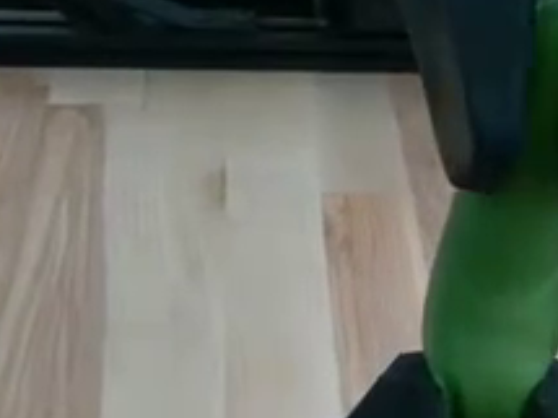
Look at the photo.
Not the pixel distance, the real one: how far is the surface at (323, 136) from the long green pepper at (499, 271)? [mm] Number only.
Answer: 354
Is the surface at (543, 110) out past 34mm from the camera? Return a boolean.
Answer: true
What's the front-to-back distance from the surface at (543, 328) to the surface at (133, 48), relative to the camera? [mm] Number only.
Answer: 382
Could you check which is nearer to the camera, the long green pepper at (499, 271) or the surface at (398, 188)?
Answer: long green pepper at (499, 271)
